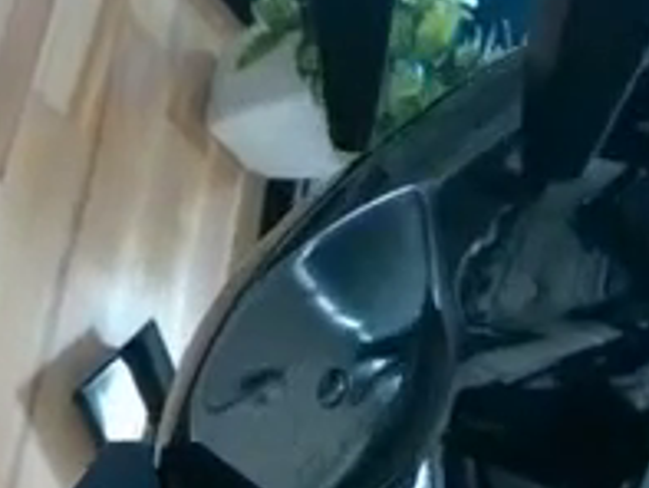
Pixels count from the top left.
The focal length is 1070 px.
Looking at this photo, what's the depth of point [416, 84]? [mm] Tell me briefly.
493 millimetres or so.
What distance separates point [492, 466] from the camera? [mm] Tell me briefly.
About 141 millimetres.
Estimate the camera's range to point [624, 453]. [mm] Tell me briefly.
Somewhere near 148 millimetres.
